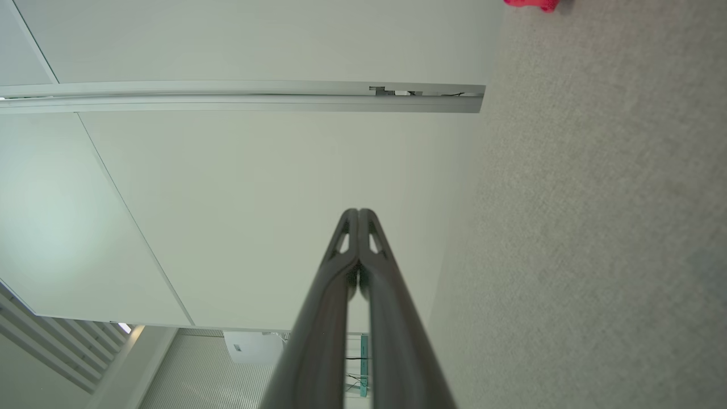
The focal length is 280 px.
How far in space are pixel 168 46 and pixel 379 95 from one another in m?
0.471

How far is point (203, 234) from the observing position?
0.906 metres

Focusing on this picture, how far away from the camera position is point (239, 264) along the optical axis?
3.245ft

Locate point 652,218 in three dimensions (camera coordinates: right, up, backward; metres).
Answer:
(0.138, -0.009, -0.125)

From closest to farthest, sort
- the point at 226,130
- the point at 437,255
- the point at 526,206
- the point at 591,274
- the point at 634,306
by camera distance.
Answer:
the point at 634,306, the point at 591,274, the point at 526,206, the point at 226,130, the point at 437,255

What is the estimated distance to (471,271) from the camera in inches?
13.53

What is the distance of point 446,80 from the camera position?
622 mm

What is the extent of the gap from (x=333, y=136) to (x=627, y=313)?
643mm

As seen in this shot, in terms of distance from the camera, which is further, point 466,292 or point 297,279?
point 297,279

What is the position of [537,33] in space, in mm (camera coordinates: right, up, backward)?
(144, 138, -222)

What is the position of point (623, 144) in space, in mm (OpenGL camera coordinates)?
(138, 30, -141)

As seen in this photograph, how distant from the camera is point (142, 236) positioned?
0.918m

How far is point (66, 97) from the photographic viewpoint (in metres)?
0.654

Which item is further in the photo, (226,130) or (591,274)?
(226,130)

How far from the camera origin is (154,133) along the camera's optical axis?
70.4 cm

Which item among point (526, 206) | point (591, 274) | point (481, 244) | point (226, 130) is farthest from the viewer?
point (226, 130)

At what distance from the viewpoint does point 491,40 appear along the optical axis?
57.3 cm

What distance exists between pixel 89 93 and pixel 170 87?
220 millimetres

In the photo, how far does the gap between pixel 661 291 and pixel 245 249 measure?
0.991m

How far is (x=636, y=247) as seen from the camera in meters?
0.133

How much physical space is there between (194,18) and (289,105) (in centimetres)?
24.7

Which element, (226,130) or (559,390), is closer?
(559,390)

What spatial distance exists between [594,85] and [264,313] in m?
1.266
